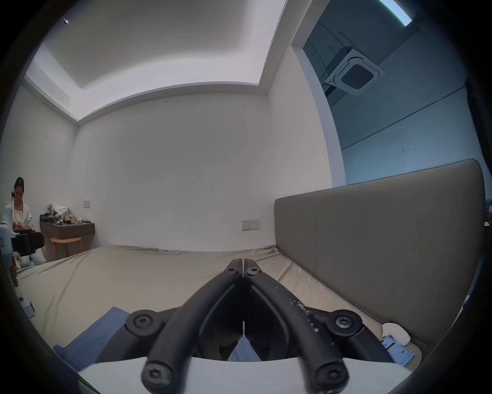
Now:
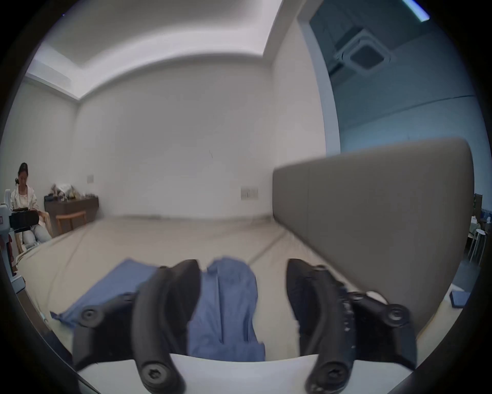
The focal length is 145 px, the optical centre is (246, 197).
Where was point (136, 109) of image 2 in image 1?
[134, 135]
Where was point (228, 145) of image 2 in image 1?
[227, 176]
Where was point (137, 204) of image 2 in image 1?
[134, 234]
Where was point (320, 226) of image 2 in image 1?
[331, 260]
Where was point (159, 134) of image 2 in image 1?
[157, 163]
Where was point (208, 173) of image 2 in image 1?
[207, 205]
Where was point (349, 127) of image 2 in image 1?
[346, 147]
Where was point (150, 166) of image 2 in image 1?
[147, 196]
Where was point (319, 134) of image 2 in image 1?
[324, 162]
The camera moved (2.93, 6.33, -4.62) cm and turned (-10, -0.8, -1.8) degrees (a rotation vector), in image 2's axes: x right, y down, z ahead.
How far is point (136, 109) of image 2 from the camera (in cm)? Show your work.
Match in image 1: (134, 135)
Lens distortion: too large to triangulate
Depth ≈ 123.2 cm
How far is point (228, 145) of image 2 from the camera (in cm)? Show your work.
Match in image 1: (227, 176)
Lens distortion: small
Without the rotation = (227, 176) rotated by (10, 0.8, 1.8) degrees = (229, 149)
Disparity in y = 149 - 145 = 4 px, too small to triangulate
Depth ≈ 144.5 cm
